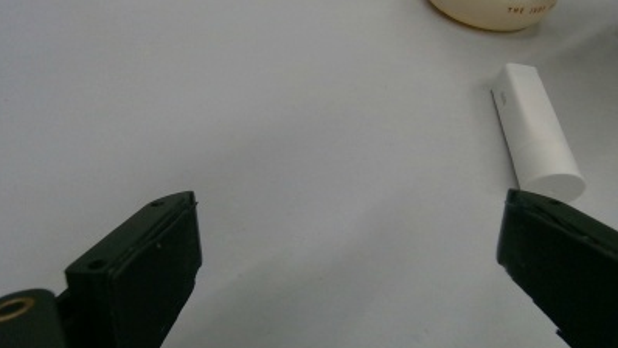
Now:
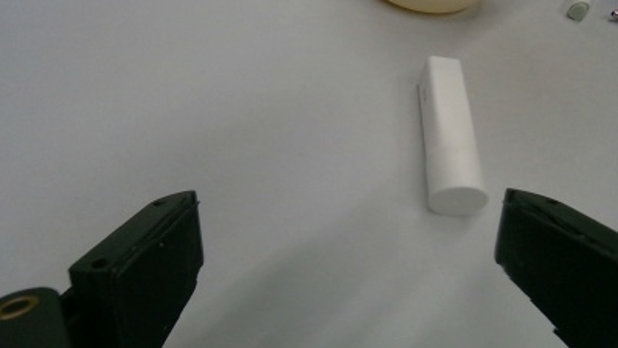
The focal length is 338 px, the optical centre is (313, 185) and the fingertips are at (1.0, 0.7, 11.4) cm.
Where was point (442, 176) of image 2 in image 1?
[536, 165]
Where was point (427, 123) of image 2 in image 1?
[509, 122]
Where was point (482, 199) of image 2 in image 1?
[580, 185]
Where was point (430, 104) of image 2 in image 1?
[513, 104]
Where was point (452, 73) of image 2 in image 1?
[530, 77]
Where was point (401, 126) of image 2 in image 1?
[480, 126]
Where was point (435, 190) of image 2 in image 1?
[531, 178]
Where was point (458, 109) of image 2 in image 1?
[543, 108]
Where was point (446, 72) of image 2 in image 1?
[524, 76]
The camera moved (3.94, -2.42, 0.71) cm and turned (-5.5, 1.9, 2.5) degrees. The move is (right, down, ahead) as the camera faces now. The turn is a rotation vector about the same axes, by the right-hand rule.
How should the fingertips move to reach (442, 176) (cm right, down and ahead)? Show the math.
In image 1: (536, 165)
Lens distortion: small
Corrected for the turn = (536, 165) rotated by (5.5, -1.9, -2.5) degrees = (521, 124)
Shift in x = 521 - 442 = 79 px
Pixels from centre = 521 - 313 = 208 px
Depth = (focal length * move right - pixels from centre * move ahead) / shift = (338 * 3.94 - 208 * 0.71) / 79 = (1331.72 - 147.68) / 79 = 1184.04 / 79 = 15.0 cm
Right of the camera = (x - centre x) * depth / focal length = (442 - 313) * 15.0 / 338 = 5.7 cm
Down from the camera = (y - centre y) * depth / focal length = (176 - 185) * 15.0 / 338 = -0.4 cm
From the fingertips = (right, down, depth) - fingertips = (5.7, -0.4, 15.0) - (1.0, 0.7, 11.4) = (4.7, -1.1, 3.6) cm
Between the fingers? no
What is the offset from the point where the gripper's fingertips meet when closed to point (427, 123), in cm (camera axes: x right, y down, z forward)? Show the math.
In image 1: (509, 122)
Lens distortion: small
Corrected for the turn = (509, 122) rotated by (5.5, -1.9, -2.5) degrees = (495, 81)
Shift in x = 495 - 427 = 68 px
Pixels from centre = 495 - 313 = 182 px
Depth = (focal length * move right - pixels from centre * move ahead) / shift = (338 * 3.94 - 182 * 0.71) / 68 = (1331.72 - 129.22) / 68 = 1202.5 / 68 = 17.7 cm
Right of the camera = (x - centre x) * depth / focal length = (427 - 313) * 17.7 / 338 = 6.0 cm
Down from the camera = (y - centre y) * depth / focal length = (123 - 185) * 17.7 / 338 = -3.2 cm
From the fingertips = (right, down, depth) - fingertips = (6.0, -3.2, 17.7) - (1.0, 0.7, 11.4) = (5.0, -3.9, 6.3) cm
Between the fingers? no
